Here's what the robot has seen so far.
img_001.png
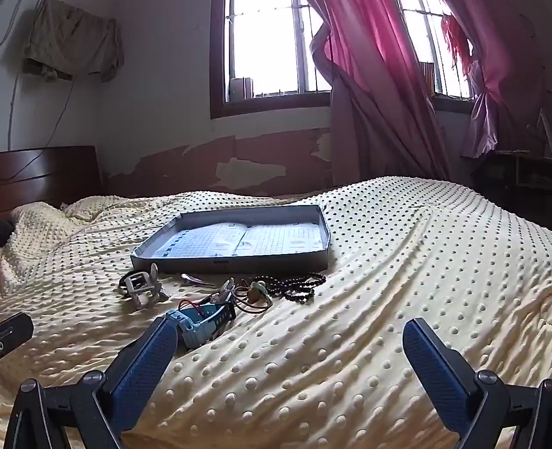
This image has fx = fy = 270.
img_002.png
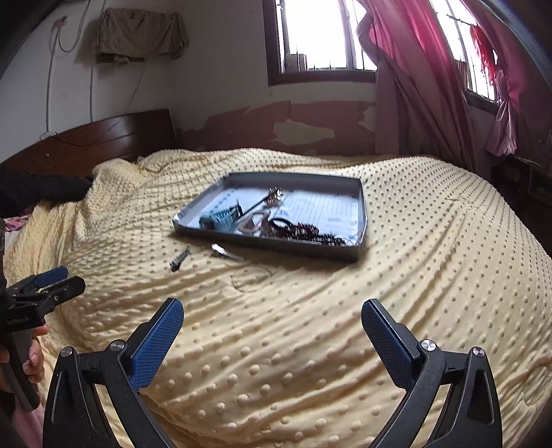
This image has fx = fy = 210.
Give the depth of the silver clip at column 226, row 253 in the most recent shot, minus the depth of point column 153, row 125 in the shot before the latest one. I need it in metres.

-1.102 meters

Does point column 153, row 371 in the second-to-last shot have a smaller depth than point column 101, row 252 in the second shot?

yes

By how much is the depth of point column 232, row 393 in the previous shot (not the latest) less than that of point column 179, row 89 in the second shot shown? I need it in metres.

1.060 meters

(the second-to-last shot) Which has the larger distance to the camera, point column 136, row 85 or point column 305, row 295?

point column 136, row 85

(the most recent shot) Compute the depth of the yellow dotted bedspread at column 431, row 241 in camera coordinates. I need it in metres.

0.269 meters

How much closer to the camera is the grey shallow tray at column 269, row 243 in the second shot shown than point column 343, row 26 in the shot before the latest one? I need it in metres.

0.790 meters

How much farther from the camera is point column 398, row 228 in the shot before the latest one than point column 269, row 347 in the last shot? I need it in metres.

0.289 meters

